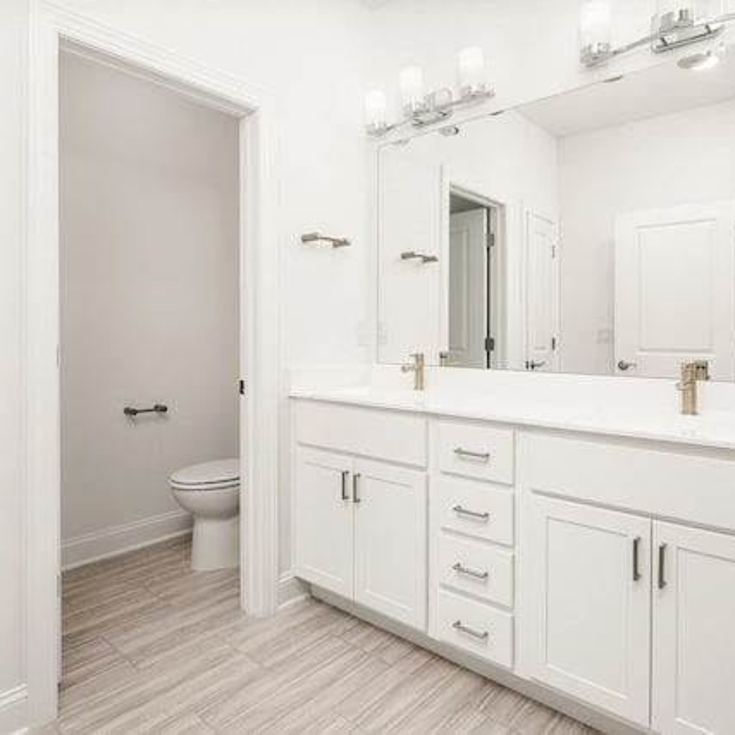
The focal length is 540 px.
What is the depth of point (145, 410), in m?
2.915
